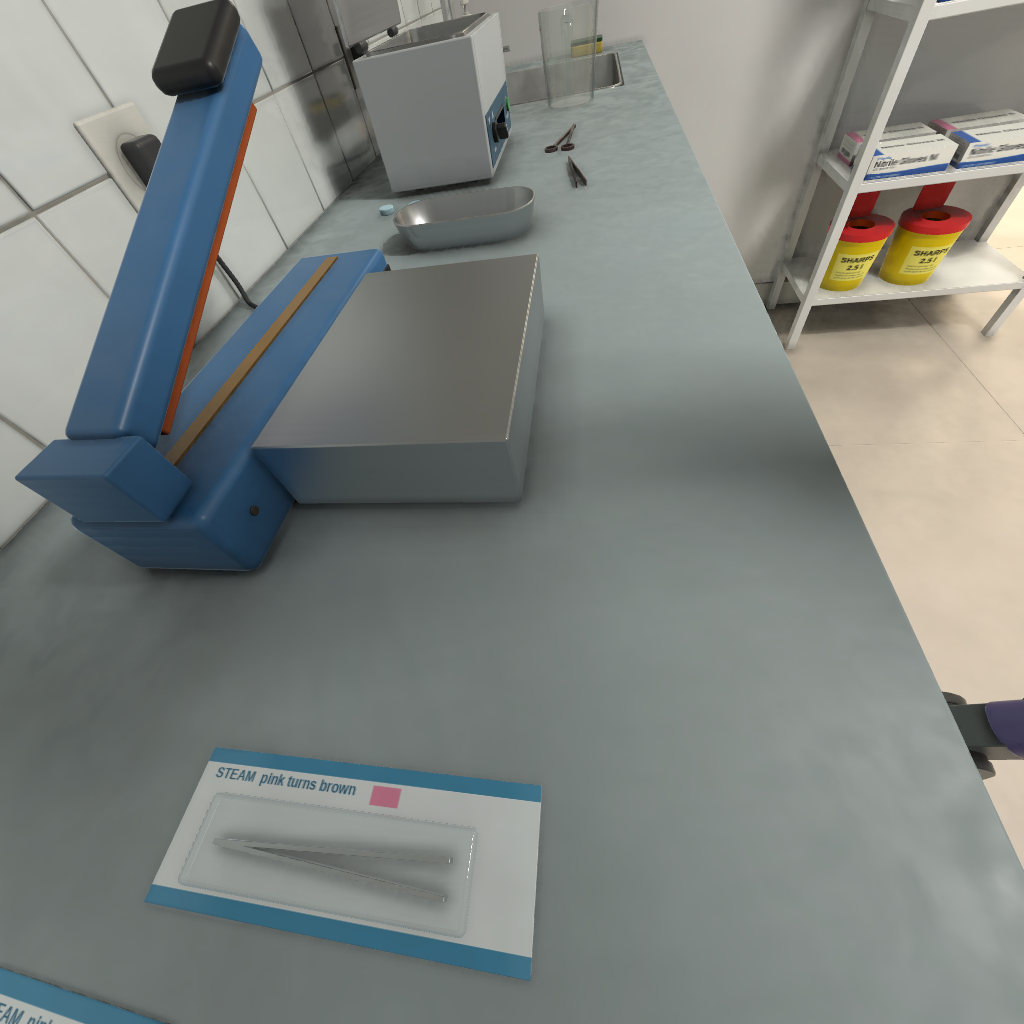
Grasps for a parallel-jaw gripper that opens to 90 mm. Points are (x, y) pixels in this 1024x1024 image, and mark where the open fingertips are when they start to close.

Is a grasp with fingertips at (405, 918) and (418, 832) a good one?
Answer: Yes

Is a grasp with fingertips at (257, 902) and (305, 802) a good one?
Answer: Yes

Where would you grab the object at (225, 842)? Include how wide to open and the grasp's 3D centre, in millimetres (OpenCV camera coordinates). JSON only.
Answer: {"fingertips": [[312, 909], [340, 813]], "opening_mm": 32, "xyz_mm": [-80, 150, 185]}

